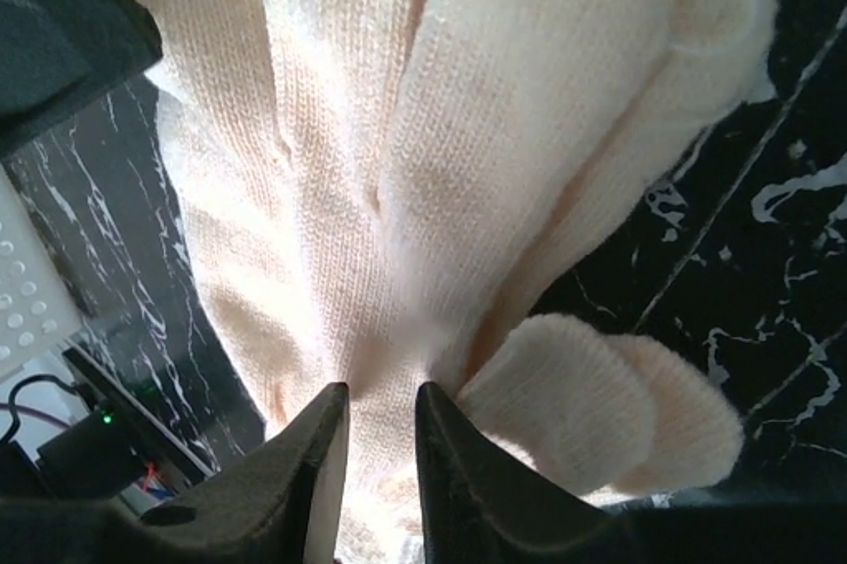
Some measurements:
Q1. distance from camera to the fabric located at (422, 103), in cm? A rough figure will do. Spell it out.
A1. Ten centimetres.

